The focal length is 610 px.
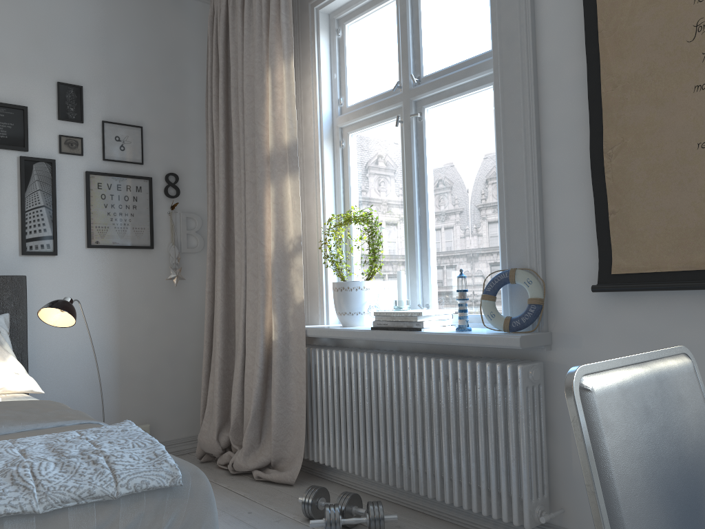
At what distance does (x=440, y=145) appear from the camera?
2646 millimetres

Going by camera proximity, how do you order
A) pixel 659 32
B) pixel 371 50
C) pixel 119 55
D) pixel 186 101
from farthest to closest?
pixel 186 101
pixel 119 55
pixel 371 50
pixel 659 32

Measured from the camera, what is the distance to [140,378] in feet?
11.3

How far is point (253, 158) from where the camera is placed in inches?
123

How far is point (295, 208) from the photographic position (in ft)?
9.48

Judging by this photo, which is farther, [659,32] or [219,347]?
[219,347]

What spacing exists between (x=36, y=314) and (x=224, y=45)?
1748 mm

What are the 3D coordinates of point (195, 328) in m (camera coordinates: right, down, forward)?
(-0.95, 0.32, 3.68)

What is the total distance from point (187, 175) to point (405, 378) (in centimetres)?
200

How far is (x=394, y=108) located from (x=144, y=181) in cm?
157

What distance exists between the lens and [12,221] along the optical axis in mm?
3071

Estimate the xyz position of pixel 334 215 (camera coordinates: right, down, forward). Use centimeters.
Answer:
(-9, -29, 291)

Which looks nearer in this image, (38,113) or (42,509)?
(42,509)

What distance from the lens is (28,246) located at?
10.2 ft

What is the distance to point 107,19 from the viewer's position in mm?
3421

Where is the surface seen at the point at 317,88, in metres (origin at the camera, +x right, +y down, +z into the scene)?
(-0.18, -0.95, 3.09)

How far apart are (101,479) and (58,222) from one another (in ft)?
7.71

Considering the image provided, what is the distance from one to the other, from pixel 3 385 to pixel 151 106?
178cm

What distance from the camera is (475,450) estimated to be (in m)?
2.19

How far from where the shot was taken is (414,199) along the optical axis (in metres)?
2.70

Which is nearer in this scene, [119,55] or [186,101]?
[119,55]

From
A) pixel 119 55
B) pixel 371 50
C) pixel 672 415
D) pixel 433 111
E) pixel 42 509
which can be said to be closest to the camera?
pixel 672 415

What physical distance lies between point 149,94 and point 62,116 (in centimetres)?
52
